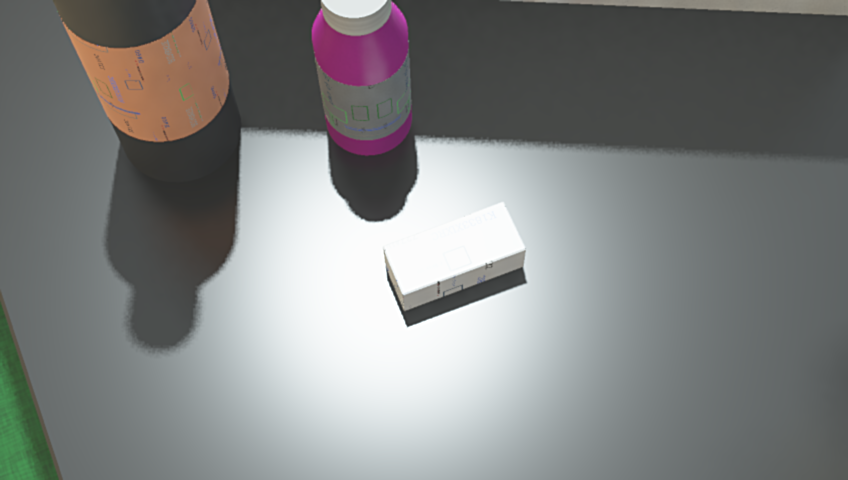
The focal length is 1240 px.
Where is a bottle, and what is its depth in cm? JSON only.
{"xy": [363, 73], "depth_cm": 54.4}
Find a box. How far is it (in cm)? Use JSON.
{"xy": [454, 256], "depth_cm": 56.3}
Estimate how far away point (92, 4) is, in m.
0.477
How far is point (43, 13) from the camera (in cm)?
65.0
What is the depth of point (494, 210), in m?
0.573
